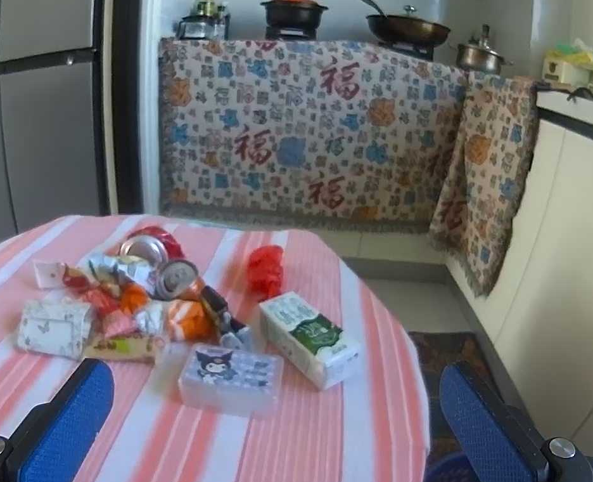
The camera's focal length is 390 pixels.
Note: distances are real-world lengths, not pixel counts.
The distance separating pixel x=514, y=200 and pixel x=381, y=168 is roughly four hundred nineteen millimetres.
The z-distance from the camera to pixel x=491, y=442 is seventy-eight millimetres.
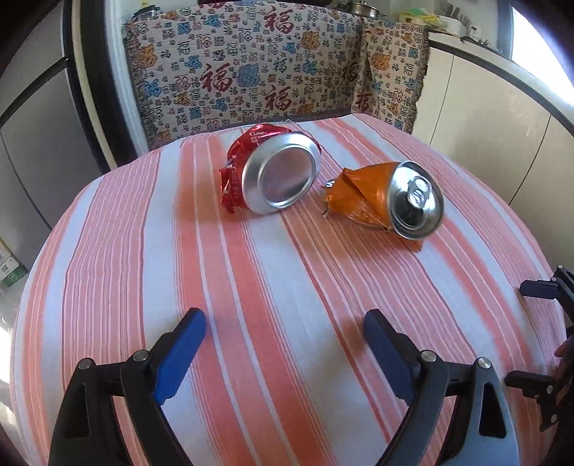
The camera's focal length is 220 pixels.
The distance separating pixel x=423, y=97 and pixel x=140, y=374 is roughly one thousand forty-four millimetres.
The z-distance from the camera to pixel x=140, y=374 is fifty-four millimetres.
